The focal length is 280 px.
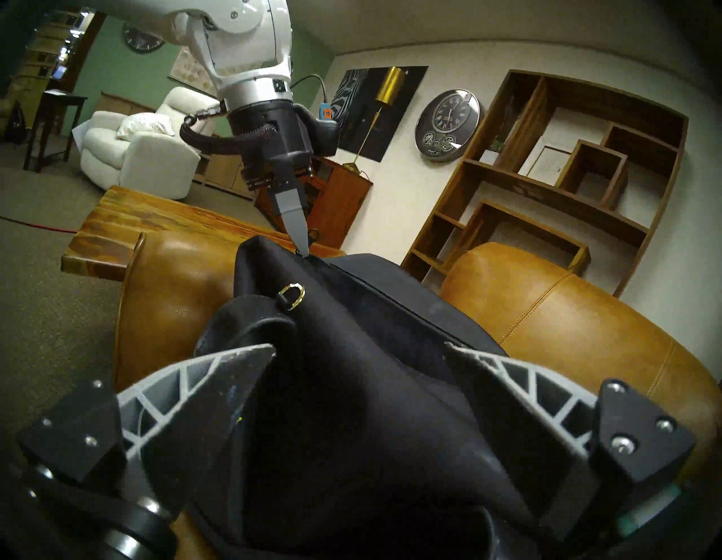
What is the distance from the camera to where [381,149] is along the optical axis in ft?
8.682

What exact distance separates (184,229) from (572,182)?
5.979ft

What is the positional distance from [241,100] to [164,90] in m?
4.029

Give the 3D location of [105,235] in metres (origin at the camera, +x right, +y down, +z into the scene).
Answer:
(-0.646, -0.096, 0.607)

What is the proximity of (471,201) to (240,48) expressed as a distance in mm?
1885

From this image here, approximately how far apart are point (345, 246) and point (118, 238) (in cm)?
220.9

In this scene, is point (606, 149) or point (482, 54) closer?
point (606, 149)

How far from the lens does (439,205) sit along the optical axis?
5.687ft

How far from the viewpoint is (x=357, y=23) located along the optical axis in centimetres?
267.2

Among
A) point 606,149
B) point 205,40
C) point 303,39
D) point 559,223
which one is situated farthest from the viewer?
point 303,39

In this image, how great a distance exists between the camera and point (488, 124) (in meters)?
1.607

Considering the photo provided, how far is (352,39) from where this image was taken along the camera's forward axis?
3084mm

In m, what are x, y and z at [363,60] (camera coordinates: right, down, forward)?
(0.081, -2.721, 3.221)

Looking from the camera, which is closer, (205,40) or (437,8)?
(205,40)

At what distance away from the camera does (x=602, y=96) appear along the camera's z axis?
1.145m

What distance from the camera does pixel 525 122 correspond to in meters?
1.464

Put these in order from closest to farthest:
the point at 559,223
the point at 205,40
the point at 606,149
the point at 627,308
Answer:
the point at 205,40, the point at 627,308, the point at 606,149, the point at 559,223

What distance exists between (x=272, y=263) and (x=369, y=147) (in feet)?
9.356

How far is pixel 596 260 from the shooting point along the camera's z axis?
50.24 inches

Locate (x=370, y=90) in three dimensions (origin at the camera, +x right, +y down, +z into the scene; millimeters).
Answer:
(155, -2072, 2948)

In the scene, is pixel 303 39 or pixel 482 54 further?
pixel 303 39

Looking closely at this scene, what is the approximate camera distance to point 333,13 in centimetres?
264.7

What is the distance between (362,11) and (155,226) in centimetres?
307.8
